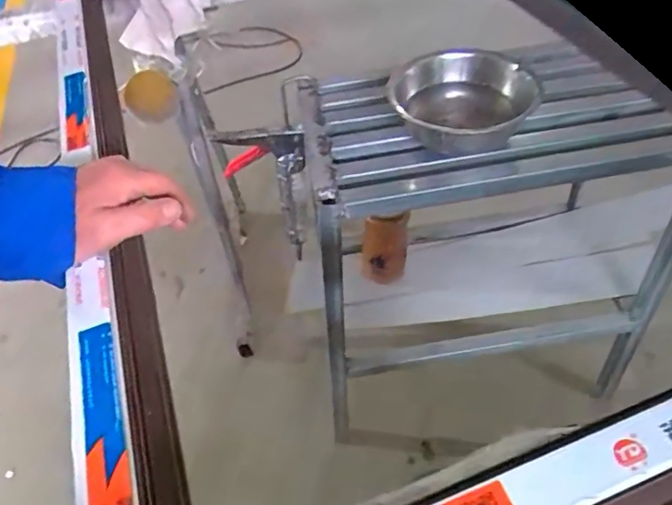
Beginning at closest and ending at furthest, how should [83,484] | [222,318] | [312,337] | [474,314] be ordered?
[83,484] → [474,314] → [312,337] → [222,318]

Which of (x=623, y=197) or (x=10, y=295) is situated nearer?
(x=623, y=197)

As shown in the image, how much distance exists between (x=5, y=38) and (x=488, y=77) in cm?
82.4

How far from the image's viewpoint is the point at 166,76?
1.008 m

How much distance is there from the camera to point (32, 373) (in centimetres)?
145.9

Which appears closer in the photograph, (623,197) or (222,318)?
(623,197)

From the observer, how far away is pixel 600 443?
304mm

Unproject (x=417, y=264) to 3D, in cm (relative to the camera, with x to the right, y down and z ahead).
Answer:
(17.3, 2.4, 114.4)

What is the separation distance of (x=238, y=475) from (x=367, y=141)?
1.156 meters

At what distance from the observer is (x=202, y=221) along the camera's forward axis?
4.772 feet

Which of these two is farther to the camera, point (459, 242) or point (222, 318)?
point (222, 318)

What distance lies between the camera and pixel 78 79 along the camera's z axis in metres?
0.610

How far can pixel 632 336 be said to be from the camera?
3.448 ft

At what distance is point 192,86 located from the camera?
1080 millimetres

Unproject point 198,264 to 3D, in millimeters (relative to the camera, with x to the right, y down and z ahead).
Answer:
(-386, 32, 1515)

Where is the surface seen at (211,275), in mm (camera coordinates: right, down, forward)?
(-355, 64, 1535)

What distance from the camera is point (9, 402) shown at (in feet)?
4.675

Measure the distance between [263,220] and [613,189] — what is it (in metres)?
0.869

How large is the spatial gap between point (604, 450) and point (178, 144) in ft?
3.344

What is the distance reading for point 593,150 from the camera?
73.4cm

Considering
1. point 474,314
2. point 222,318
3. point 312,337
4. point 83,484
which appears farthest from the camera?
point 222,318

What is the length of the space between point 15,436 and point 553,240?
141.8 centimetres

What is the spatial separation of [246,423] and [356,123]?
1.045m
